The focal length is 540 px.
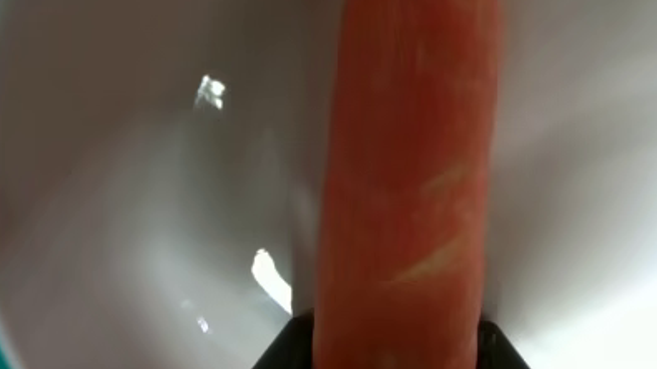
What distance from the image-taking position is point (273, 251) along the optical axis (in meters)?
0.099

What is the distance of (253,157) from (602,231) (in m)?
0.063

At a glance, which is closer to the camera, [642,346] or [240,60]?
[240,60]

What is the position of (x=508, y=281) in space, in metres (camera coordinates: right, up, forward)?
(0.034, -0.018, 0.099)

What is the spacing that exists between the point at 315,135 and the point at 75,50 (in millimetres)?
36

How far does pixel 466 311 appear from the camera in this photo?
80mm

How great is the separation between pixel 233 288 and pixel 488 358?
0.048m

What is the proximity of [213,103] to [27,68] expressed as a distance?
0.026m

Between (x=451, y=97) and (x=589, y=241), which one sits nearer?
(x=451, y=97)

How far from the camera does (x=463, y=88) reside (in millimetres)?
71

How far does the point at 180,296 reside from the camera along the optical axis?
0.104 metres

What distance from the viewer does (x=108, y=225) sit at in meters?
0.096

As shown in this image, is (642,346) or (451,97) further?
(642,346)

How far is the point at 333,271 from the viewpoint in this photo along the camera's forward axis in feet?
0.270

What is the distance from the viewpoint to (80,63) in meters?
0.080

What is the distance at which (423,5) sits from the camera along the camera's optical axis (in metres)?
0.067

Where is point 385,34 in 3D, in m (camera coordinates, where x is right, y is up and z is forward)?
(0.007, 0.020, 0.069)

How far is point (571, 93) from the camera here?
79mm

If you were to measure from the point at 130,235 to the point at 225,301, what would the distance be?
0.021 meters

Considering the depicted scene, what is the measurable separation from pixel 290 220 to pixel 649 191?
0.204 feet

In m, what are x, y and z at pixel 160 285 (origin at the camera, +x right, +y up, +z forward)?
(-0.030, -0.018, 0.102)
